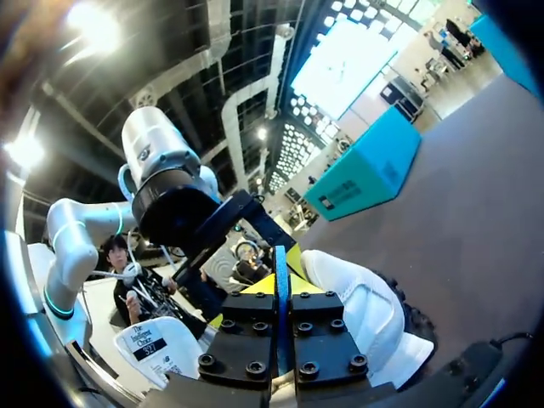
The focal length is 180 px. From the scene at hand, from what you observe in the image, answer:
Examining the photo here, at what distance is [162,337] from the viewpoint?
9.4cm

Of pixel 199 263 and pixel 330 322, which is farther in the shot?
pixel 199 263

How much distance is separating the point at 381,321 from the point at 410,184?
33.0 cm

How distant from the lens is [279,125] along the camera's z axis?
20.712 feet

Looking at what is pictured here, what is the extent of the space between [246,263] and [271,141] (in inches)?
204.70

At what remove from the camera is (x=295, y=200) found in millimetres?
6464

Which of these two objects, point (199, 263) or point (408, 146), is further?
point (408, 146)

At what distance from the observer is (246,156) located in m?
6.794

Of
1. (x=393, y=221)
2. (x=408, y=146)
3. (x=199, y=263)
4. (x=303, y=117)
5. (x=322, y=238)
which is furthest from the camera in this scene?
(x=303, y=117)

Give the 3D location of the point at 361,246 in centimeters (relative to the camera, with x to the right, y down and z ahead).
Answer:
(14.9, 7.1, 31.5)

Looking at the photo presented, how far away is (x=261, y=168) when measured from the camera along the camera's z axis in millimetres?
6797

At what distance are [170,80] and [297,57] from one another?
3.968m

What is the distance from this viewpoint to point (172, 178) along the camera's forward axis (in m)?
0.123

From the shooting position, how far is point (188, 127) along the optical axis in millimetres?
4709

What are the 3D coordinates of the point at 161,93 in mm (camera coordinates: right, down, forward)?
(-3462, -3299, 3393)

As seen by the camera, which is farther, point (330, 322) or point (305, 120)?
point (305, 120)

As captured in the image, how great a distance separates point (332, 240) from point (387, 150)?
0.900ft

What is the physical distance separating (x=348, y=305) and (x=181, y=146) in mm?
242

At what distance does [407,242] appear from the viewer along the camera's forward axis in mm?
200

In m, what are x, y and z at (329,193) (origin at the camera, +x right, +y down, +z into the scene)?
(0.134, -0.046, 0.516)

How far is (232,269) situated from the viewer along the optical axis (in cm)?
276.7

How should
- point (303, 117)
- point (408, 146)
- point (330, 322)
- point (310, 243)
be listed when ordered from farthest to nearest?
point (303, 117) → point (310, 243) → point (408, 146) → point (330, 322)

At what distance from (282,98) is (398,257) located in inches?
276.75
